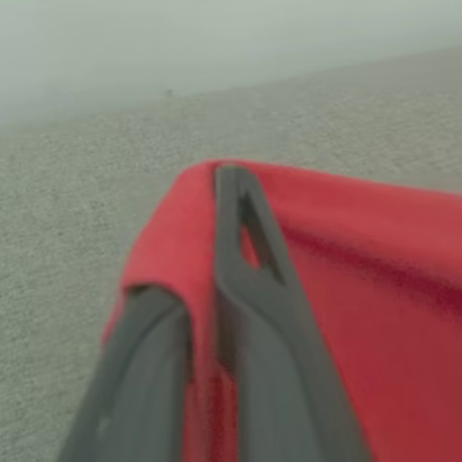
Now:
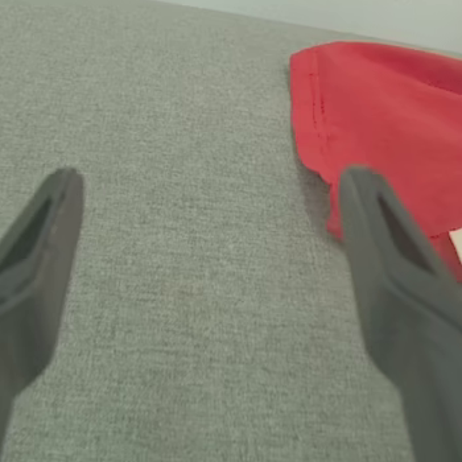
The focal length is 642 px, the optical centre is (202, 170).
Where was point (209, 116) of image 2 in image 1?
out of view
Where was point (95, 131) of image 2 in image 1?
out of view
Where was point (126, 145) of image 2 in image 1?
out of view
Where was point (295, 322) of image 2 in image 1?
out of view
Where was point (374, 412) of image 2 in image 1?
out of view
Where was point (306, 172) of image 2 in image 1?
out of view
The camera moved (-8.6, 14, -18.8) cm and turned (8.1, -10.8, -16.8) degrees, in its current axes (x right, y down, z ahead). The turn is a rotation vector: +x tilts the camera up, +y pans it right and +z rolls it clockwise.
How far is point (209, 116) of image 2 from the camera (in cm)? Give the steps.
Same point in image 1: out of view, so can't triangulate
Depth by eye ≈ 33.3 cm
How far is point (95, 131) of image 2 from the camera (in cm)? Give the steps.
Same point in image 1: out of view, so can't triangulate
Depth by eye ≈ 30.6 cm
